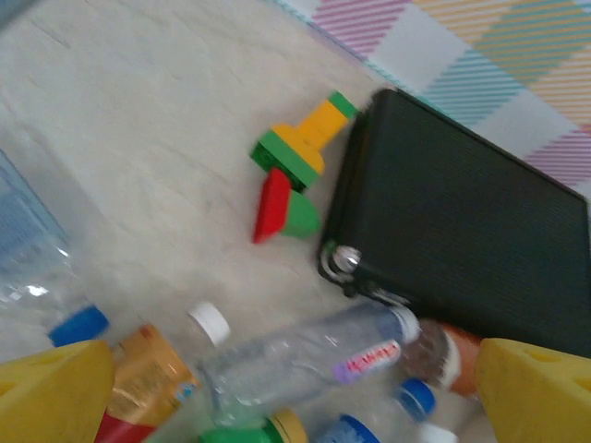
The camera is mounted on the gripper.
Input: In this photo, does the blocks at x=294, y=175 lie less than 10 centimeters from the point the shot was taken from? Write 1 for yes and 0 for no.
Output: 0
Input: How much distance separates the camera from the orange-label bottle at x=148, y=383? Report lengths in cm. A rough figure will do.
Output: 22 centimeters.
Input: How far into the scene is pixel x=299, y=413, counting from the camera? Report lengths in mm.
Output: 295 millimeters.
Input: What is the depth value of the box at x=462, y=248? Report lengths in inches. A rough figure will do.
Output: 13 inches.
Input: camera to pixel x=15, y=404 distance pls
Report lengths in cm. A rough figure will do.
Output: 6 centimeters.
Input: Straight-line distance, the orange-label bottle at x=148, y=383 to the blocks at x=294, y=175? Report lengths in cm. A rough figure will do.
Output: 20 centimeters.
